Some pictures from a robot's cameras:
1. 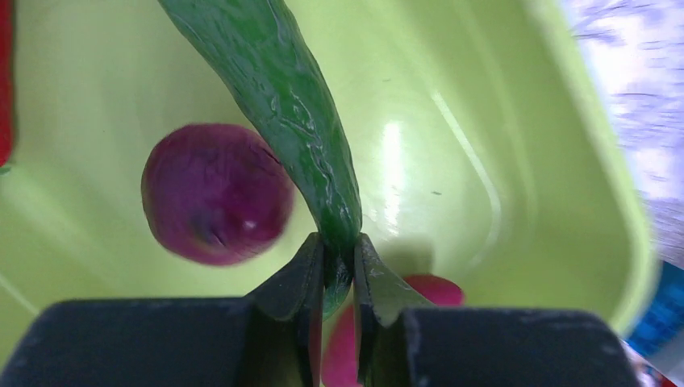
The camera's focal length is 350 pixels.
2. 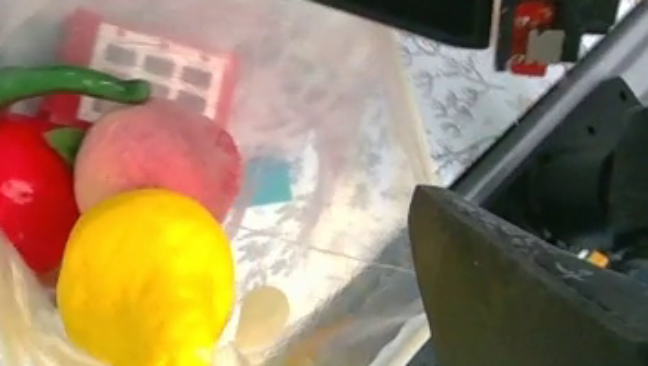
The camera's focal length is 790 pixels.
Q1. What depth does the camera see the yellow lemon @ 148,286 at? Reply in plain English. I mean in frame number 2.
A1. Its depth is about 10.4 inches.

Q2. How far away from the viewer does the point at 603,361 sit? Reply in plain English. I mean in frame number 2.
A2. About 3.5 inches from the camera.

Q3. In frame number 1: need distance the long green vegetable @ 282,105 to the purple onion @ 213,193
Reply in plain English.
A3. Estimated: 2.4 inches.

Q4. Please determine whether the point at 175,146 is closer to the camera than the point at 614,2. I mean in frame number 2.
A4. no

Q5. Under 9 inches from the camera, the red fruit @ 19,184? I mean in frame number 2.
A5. no

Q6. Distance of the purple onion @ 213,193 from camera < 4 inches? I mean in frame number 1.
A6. no

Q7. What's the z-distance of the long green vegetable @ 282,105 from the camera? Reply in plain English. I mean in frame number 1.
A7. Somewhere near 3.9 inches.

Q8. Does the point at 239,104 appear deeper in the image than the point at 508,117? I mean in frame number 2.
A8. no

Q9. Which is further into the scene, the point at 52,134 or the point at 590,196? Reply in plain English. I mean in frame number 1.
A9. The point at 52,134, it's more distant.

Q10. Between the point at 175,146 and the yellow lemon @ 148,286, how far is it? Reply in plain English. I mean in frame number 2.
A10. Roughly 3.3 inches in a straight line.

